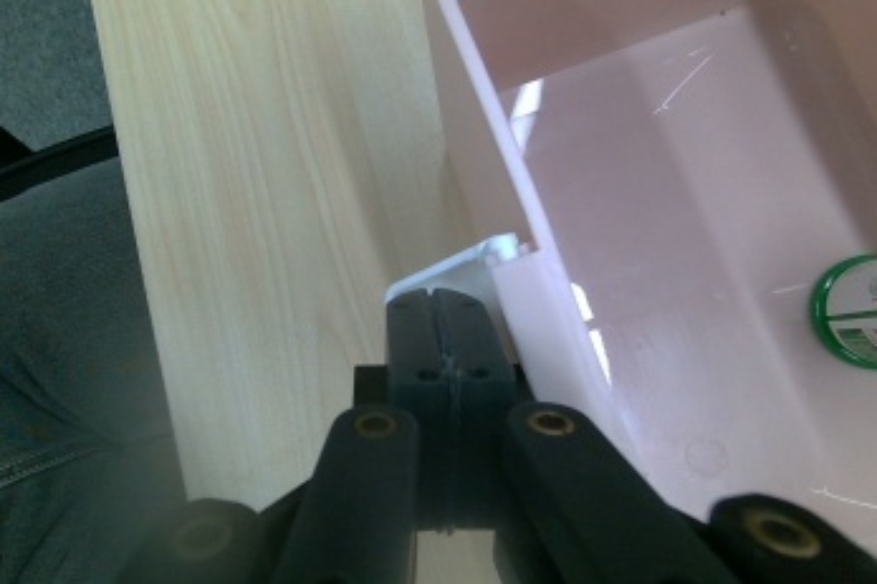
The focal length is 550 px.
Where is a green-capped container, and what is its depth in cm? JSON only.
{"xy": [875, 309], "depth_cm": 15.8}
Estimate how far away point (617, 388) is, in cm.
19.7
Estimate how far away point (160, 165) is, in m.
0.238
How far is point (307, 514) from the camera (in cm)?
5.7
